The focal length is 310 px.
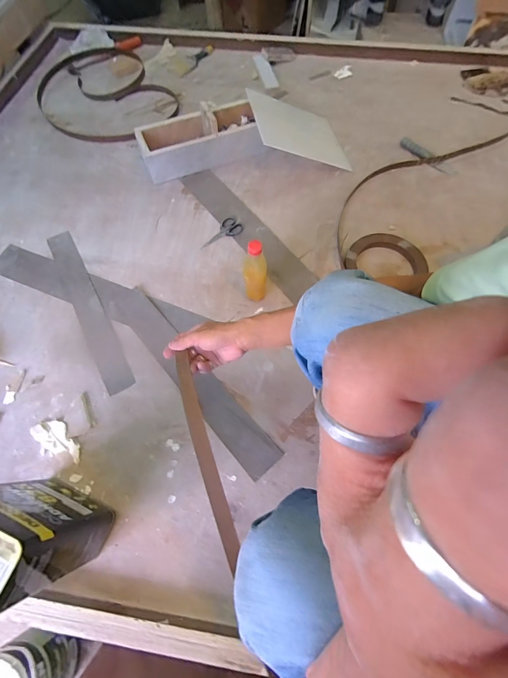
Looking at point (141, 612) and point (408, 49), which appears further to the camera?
point (408, 49)

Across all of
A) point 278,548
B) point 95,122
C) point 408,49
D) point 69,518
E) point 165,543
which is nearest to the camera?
point 278,548

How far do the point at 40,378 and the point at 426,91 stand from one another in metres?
1.62

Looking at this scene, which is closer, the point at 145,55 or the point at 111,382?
the point at 111,382

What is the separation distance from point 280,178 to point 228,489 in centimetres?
87.6

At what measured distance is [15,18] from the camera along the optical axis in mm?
1196

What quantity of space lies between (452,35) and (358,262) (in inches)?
64.06

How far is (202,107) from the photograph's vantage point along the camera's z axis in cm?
90.4

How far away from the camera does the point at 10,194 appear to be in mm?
939

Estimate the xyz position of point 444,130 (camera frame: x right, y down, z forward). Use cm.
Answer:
(65.8, -72.0, 105.5)

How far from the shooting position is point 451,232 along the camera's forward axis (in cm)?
86.5

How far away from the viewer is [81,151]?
1.02m

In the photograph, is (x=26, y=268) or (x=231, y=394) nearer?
(x=231, y=394)

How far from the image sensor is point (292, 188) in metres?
0.93

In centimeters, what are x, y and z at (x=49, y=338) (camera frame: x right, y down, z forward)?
(-49.7, -0.2, 74.0)

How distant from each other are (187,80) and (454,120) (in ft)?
3.22

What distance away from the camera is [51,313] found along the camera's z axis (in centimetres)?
76.4

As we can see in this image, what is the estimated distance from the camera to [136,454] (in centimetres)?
62.5

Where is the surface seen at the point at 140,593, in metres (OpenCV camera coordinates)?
(-0.201, 0.452, 0.541)

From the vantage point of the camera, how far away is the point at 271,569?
0.720 ft

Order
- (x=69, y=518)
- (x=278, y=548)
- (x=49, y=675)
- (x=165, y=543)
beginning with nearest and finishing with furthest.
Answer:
(x=278, y=548) → (x=69, y=518) → (x=165, y=543) → (x=49, y=675)

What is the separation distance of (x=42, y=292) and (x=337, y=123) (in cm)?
107.0

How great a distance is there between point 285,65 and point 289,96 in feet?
0.53
